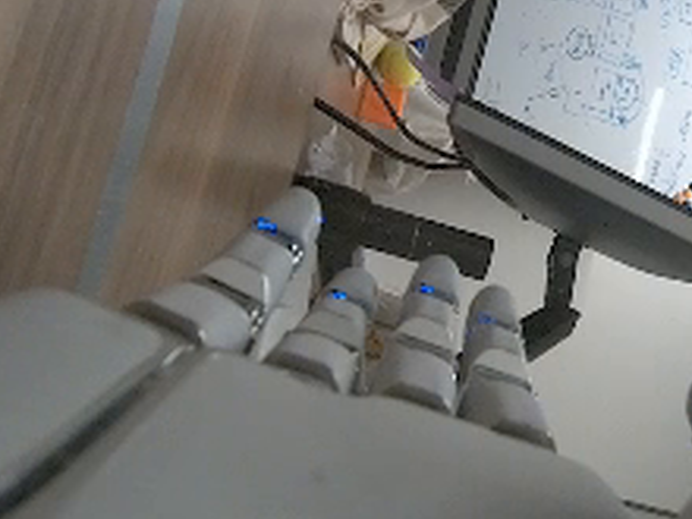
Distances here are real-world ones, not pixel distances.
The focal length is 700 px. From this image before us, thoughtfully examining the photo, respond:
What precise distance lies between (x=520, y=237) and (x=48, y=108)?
2044mm

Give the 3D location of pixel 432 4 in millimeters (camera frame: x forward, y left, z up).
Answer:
(782, -100, 266)

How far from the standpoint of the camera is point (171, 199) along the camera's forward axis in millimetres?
326

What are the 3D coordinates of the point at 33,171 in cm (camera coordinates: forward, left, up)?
(22.7, 8.2, 2.3)

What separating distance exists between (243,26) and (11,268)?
6.34 inches

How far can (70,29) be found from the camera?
223mm

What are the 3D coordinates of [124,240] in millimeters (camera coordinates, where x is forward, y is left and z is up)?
(294, 77, 7)

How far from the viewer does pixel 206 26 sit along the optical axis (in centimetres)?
30.9

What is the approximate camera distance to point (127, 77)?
260mm

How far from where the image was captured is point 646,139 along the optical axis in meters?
1.933

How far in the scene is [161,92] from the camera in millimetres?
287

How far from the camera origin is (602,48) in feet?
6.387

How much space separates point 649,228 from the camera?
0.570m

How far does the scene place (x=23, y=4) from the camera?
0.201 metres
